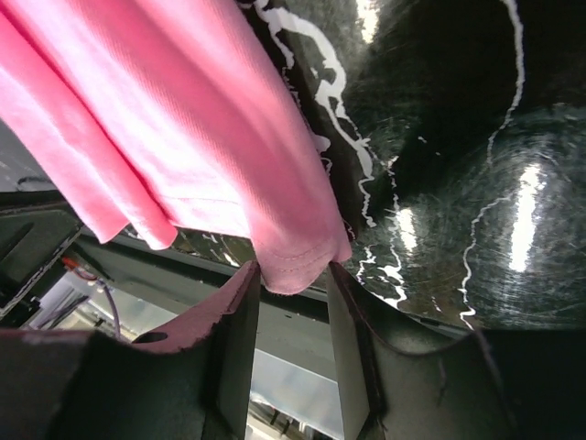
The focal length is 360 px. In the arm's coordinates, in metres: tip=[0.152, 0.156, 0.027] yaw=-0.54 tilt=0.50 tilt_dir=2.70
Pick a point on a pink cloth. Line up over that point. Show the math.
Pink cloth: at (153, 107)
Where the gripper would land: (292, 270)
Gap right in the picture ≈ -0.048 m
Gap up in the picture ≈ 0.065 m
Picture right, in the arm's axes = (cos(yaw), sin(yaw)) = (cos(-0.54), sin(-0.54)) = (0.858, -0.514)
Picture up, in the arm's axes = (-sin(yaw), cos(yaw)) = (0.514, 0.858)
Move = gap right × picture right + gap up × picture up = -0.048 × (0.858, -0.514) + 0.065 × (0.514, 0.858) = (-0.008, 0.080) m
Goal = tip + move = (0.152, 0.156) + (-0.008, 0.080) = (0.144, 0.236) m
Length of the move = √((-0.008)² + 0.080²) = 0.080 m
Lined up to begin with (within 0.02 m)? 0.080 ≥ 0.02, so no
